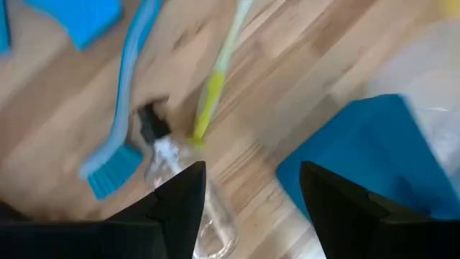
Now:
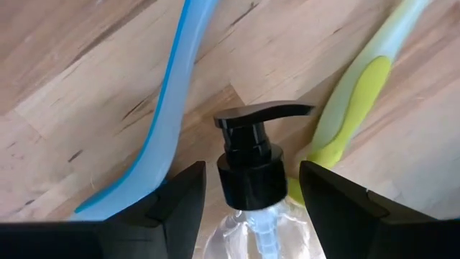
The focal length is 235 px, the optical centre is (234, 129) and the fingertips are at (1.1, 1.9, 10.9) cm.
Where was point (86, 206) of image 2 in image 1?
[92, 159]
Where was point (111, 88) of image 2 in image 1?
[98, 100]
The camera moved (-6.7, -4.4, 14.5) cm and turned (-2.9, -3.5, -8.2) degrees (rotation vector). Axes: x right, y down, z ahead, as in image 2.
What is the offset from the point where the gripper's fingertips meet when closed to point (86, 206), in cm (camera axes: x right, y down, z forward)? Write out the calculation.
Match in image 1: (92, 159)
Lens distortion: small
Without the rotation = (92, 159) rotated by (2.9, 3.5, 8.2) degrees = (109, 127)
Disparity in y = 127 - 206 = -79 px
Pixels from centre = 127 - 129 = -2 px
Depth = (focal length × move down - pixels from centre × move ahead) / disparity = (235 × (-4.4) - (-2) × 14.5) / (-79) = (-1034 - (-29)) / (-79) = -1005 / (-79) = 12.7 cm
Right of the camera = (x - centre x) × depth / focal length = (86 - 234) × 12.7 / 235 = -8.0 cm
Down from the camera = (y - centre y) × depth / focal length = (206 - 129) × 12.7 / 235 = 4.2 cm
Offset = (right, down, depth) - fingertips = (-8.0, 4.2, 12.7) - (1.1, 1.9, 10.9) = (-9.1, 2.3, 1.8) cm
Is that point where the fingertips would close? no
